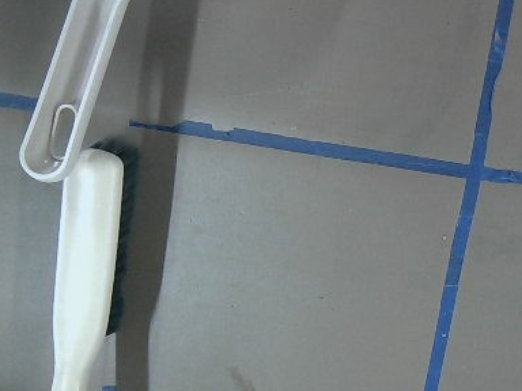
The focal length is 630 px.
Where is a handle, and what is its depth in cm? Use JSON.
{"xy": [50, 150], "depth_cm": 38.1}
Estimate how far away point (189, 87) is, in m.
0.450
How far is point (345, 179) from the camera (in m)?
0.455
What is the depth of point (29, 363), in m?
0.494
